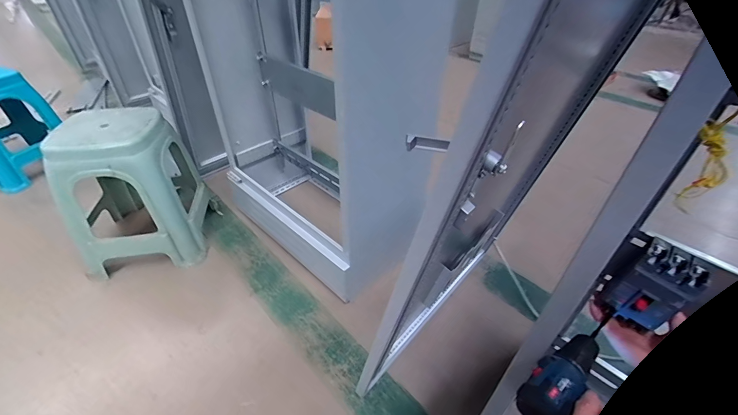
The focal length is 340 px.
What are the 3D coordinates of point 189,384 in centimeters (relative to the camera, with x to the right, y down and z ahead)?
(-47.0, 46.1, 89.9)

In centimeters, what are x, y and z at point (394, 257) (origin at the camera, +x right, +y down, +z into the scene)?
(7.5, 15.1, 103.1)

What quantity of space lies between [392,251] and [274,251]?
0.485m

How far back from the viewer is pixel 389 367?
3.120 ft

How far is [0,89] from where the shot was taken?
4.595 ft

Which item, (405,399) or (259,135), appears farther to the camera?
(259,135)

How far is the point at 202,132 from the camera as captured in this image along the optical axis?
1428 millimetres

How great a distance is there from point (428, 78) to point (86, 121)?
104.7 centimetres

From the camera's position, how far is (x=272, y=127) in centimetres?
139.8

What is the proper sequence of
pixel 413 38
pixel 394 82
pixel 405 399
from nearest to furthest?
pixel 413 38 → pixel 394 82 → pixel 405 399

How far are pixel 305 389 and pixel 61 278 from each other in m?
0.924

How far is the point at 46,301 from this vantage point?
1080mm

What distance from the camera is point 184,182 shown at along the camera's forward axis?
4.831 ft

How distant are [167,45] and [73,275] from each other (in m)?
0.840

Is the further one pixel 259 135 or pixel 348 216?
pixel 259 135

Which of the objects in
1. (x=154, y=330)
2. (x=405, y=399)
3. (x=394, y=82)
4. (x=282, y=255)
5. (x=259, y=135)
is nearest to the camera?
(x=394, y=82)

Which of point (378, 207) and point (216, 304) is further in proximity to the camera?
point (216, 304)

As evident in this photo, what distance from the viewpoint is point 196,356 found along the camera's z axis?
958mm

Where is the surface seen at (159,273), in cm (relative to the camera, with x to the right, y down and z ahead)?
(-71.5, 22.6, 117.6)

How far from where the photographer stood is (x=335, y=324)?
105.2cm

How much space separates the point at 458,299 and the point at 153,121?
3.685 feet

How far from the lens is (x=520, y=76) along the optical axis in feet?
0.990

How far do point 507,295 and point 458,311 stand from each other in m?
0.191
